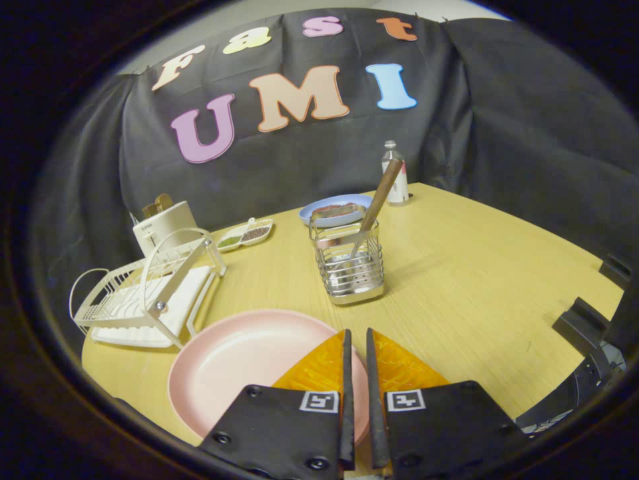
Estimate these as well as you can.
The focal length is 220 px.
Give me the range from the camera to the spot at pixel (x=413, y=268). Use cm. No need to be exact.
29 centimetres.
which is nearer, the spot at pixel (x=233, y=335) or the spot at pixel (x=442, y=159)
The spot at pixel (x=233, y=335).
Work out how far the spot at pixel (x=275, y=273) is from the spot at pixel (x=233, y=335). Use cm. No need to be exact.
15 centimetres.
The spot at pixel (x=359, y=292) further away than the spot at pixel (x=322, y=285)? Reply YES or NO.
NO.
